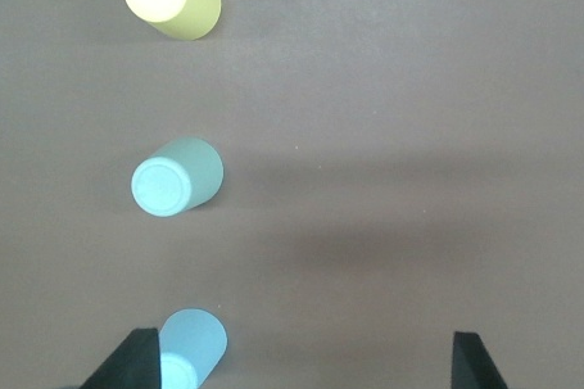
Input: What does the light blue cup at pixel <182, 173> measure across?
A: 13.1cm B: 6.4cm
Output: B: 6.4cm
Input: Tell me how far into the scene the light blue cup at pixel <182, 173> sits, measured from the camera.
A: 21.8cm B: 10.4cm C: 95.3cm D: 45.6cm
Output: D: 45.6cm
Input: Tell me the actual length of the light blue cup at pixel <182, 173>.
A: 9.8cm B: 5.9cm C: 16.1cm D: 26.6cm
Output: A: 9.8cm
